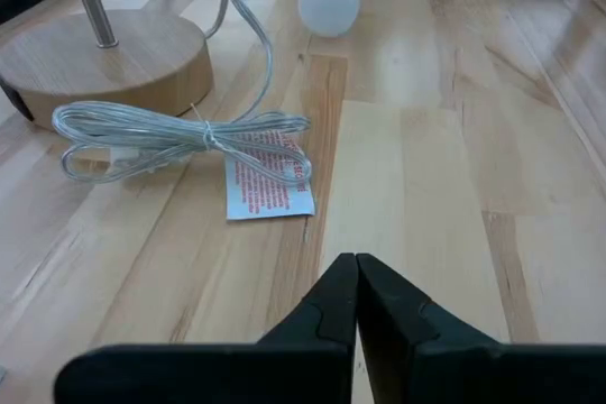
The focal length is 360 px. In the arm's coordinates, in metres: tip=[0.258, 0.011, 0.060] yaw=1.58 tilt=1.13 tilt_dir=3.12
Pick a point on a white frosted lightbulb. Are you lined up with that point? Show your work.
White frosted lightbulb: at (318, 17)
Spot straight below the gripper: (337, 358)
Error right in the image ~ -0.015 m
Error up in the image ~ 0.296 m
Image right, in the arm's axes = (cos(yaw), sin(yaw)) = (cos(1.58), sin(1.58)) = (-0.009, 1.000)
Image up, in the arm's axes = (-sin(yaw), cos(yaw)) = (-1.000, -0.009)
Move = error right * image right + error up * image up = -0.015 * (-0.009, 1.000) + 0.296 * (-1.000, -0.009) = (-0.296, -0.018) m
New position = tip + move = (0.258, 0.011) + (-0.296, -0.018) = (-0.038, -0.007) m
Distance to move = sqrt((-0.296)**2 + (-0.018)**2) = 0.297 m
Lined up (within 0.02 m)? 0.297 >= 0.02, so no
